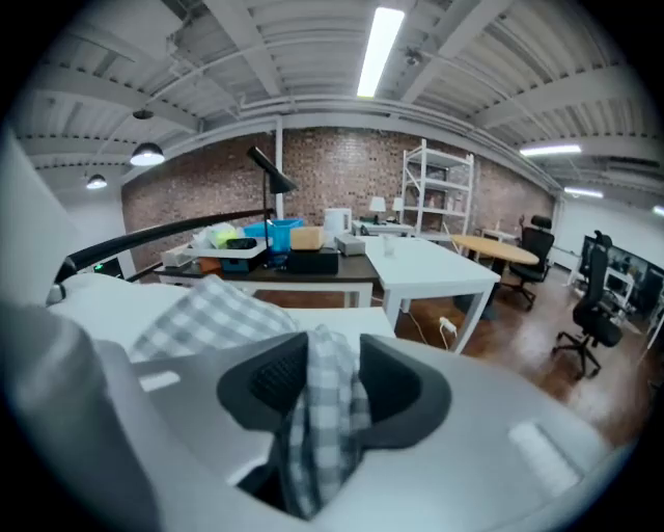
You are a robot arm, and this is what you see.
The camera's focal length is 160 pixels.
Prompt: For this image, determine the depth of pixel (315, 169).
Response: Approx. 8.0 ft

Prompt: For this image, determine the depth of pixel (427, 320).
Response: Approx. 4.5 ft

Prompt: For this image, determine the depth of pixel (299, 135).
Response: Approx. 7.3 ft

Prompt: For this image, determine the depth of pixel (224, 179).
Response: Approx. 8.0 ft

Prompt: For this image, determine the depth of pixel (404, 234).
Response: Approx. 6.8 ft

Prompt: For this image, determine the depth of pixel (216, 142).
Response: Approx. 7.2 ft

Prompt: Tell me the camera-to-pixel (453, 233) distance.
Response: Approx. 9.0 ft

